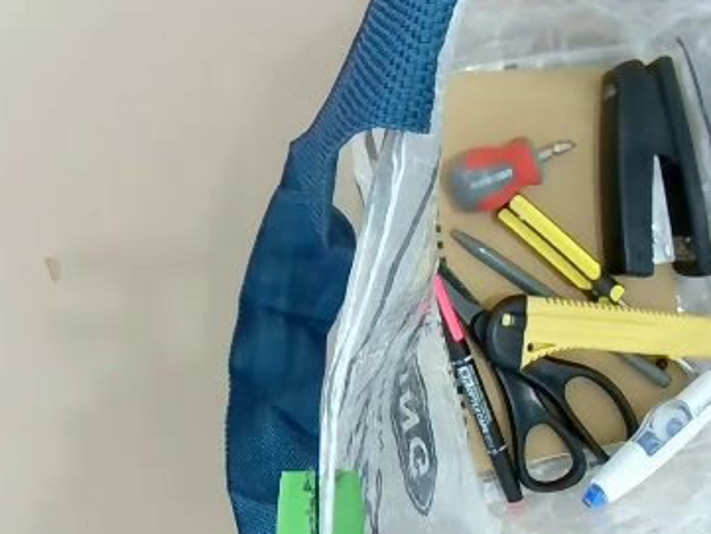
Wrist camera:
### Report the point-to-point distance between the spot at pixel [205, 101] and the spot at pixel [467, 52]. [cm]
14.2 centimetres

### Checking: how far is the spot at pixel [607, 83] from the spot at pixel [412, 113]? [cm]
28.5 centimetres

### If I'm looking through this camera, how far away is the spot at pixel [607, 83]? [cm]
36.6 centimetres

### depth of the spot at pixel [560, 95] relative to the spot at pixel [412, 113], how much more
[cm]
25.6 centimetres

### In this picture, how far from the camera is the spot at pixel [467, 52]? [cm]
37.2 centimetres

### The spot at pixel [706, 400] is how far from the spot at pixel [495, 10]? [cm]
22.7 centimetres

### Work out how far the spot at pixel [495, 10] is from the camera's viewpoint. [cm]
35.4 centimetres

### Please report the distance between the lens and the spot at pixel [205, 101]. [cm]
36.7 centimetres

